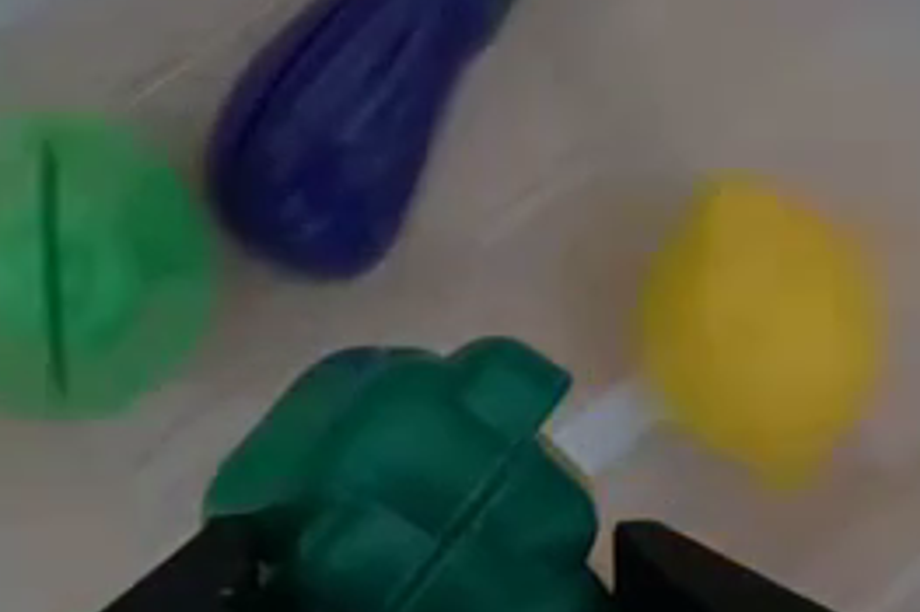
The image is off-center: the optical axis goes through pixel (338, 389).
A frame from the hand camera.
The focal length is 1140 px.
Q: How many cm is the purple eggplant from the camera along each axis? The axes are x forward, y left, z up; give signed x, y, z.
A: (17.7, -0.1, 4.5)
Q: Roughly where is the yellow lemon relative to the camera, in cm? Use x forward, y left, z up for the axes and give x, y, z.
A: (19.0, -7.2, 1.4)
